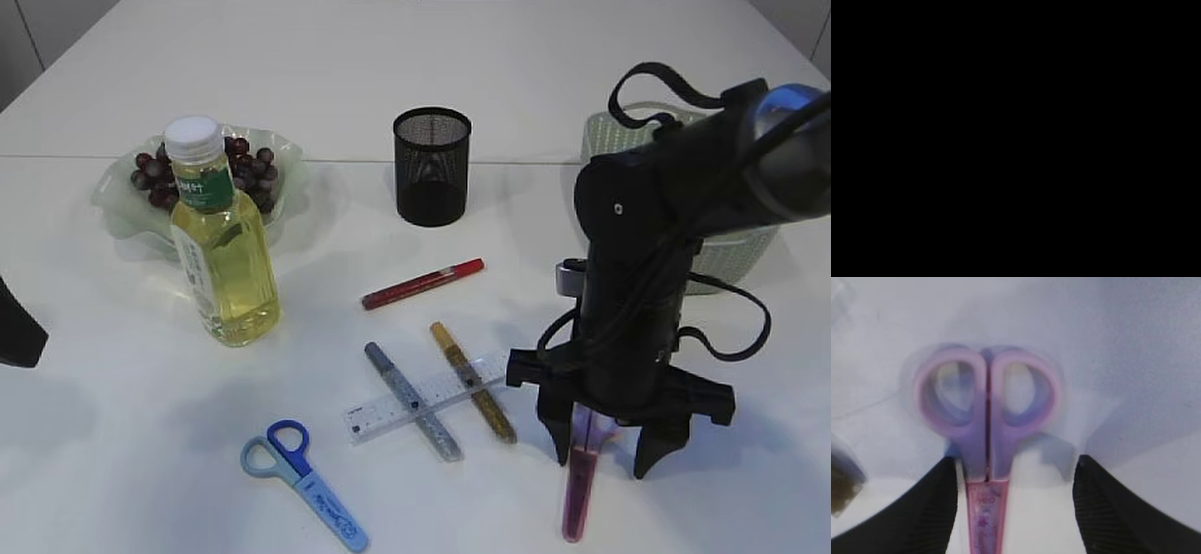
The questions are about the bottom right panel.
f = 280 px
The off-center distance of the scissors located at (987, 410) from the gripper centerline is 0.01m to the left.
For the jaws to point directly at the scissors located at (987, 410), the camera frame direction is up.
